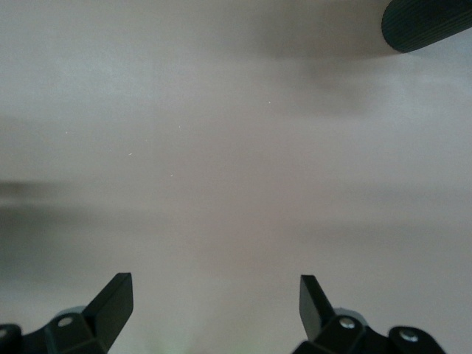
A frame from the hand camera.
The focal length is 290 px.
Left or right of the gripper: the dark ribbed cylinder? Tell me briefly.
Right.
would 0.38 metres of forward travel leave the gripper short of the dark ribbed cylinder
No
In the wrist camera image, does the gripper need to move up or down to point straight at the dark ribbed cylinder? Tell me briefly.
Up, in the camera frame.
